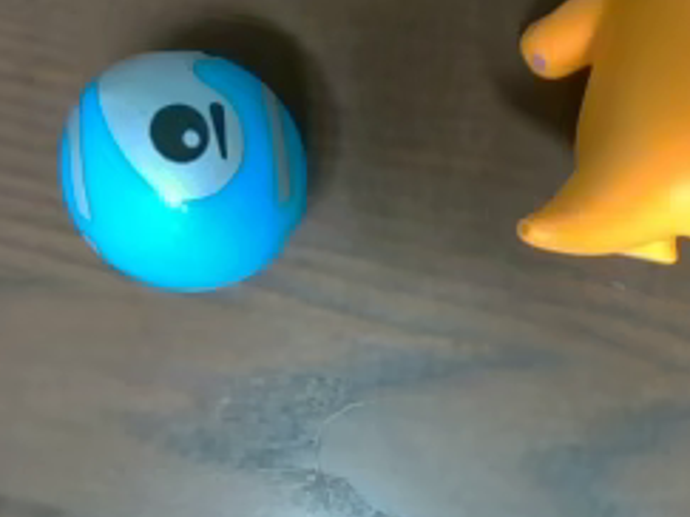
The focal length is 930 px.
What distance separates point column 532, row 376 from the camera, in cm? 26.5 centimeters
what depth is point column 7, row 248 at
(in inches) 11.1 inches
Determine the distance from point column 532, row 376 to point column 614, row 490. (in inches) 1.7 inches
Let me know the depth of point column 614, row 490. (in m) 0.262 meters
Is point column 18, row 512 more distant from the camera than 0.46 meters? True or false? false
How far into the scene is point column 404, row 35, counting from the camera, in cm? 26.9 centimeters
